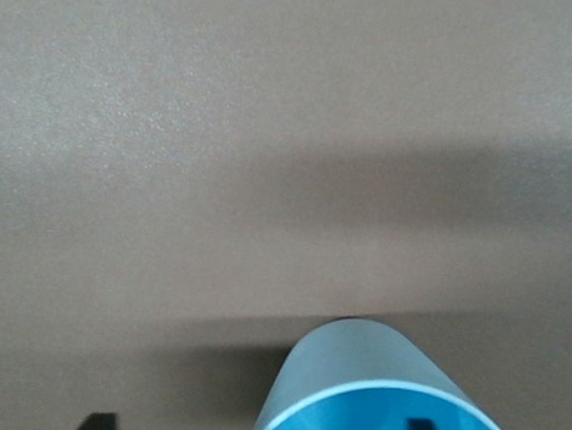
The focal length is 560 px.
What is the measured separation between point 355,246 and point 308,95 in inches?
2.29

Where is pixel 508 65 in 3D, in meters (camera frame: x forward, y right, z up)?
(0.200, 0.079, 0.053)

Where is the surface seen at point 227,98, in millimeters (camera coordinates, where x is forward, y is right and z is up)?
(205, -21, 42)

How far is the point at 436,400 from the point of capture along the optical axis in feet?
0.652

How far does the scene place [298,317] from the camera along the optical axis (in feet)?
0.701

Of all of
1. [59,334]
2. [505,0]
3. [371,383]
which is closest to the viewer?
[371,383]

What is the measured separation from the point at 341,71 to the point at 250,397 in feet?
0.425

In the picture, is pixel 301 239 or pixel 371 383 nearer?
pixel 371 383

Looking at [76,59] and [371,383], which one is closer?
[371,383]

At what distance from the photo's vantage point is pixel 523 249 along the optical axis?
208mm

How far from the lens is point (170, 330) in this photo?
21.6cm

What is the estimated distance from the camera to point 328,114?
204mm

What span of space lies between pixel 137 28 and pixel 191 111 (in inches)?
1.36

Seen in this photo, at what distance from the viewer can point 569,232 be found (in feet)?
0.677

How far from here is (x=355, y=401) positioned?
0.216 m

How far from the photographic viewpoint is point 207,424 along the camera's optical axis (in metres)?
0.220

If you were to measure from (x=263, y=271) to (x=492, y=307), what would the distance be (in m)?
0.089

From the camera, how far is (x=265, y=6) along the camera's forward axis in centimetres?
20.0

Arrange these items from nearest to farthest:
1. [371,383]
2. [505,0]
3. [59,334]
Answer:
[371,383]
[505,0]
[59,334]

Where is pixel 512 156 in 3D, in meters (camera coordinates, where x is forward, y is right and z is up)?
(0.204, 0.083, 0.022)

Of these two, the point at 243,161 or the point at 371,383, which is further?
the point at 243,161

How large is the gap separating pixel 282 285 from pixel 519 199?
0.309 ft

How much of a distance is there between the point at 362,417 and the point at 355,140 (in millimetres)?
109
